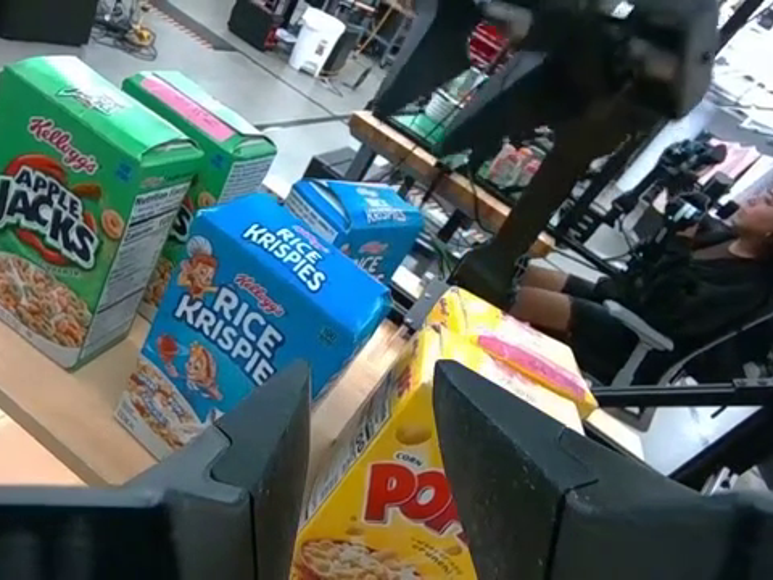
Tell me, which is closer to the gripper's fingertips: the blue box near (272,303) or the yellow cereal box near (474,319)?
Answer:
The blue box.
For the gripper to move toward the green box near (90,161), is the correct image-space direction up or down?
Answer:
Up.
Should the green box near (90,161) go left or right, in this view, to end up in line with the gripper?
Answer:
Right.
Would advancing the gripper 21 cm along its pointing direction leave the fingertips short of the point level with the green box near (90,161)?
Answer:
Nope.
